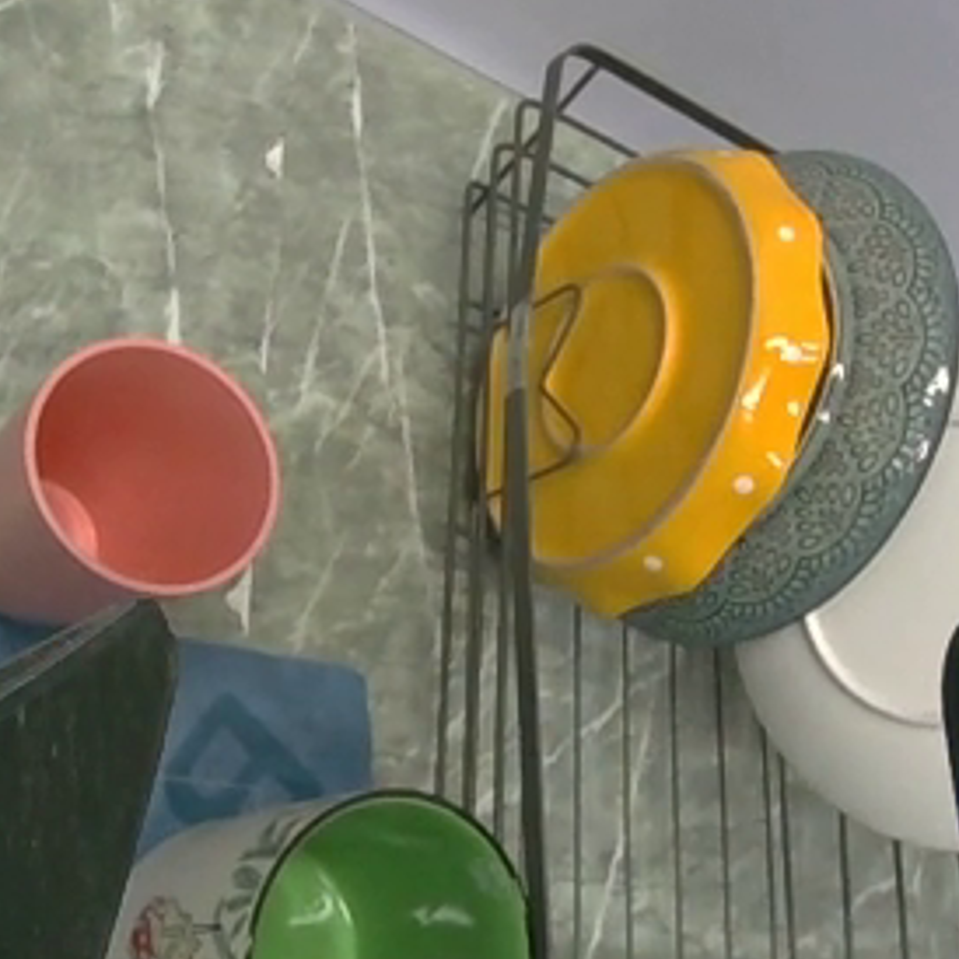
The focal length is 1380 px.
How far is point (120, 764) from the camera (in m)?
0.135
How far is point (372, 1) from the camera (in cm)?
65.5
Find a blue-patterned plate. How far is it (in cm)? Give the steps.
Pixel: (848, 488)
Opposite edges: (748, 638), (898, 179)
Apparent span = √((898 − 748)² + (638 − 179)²) = 483 px
Real span ≈ 18.8 cm
Depth = focal length × real span / apparent span = 1380 × 18.8 / 483 = 53.7 cm
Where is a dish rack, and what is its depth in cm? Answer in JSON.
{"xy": [726, 925], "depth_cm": 65.6}
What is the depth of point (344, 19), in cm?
64.4
